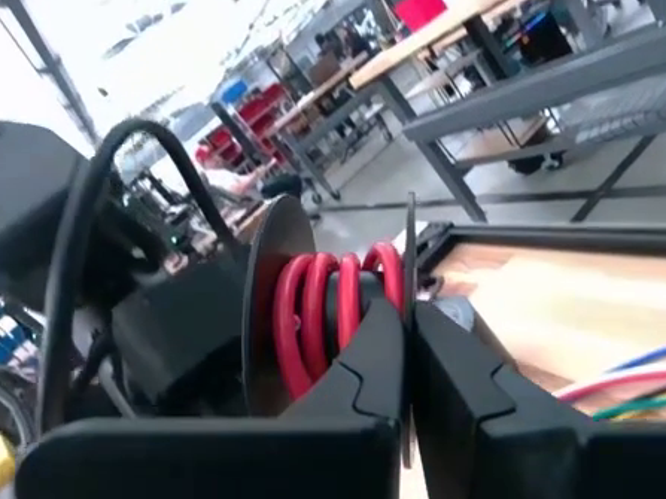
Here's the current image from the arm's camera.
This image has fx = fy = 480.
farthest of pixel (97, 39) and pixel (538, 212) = Pixel (97, 39).
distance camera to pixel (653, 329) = 14 inches.
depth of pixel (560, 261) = 19 inches.
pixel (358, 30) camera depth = 196 inches.
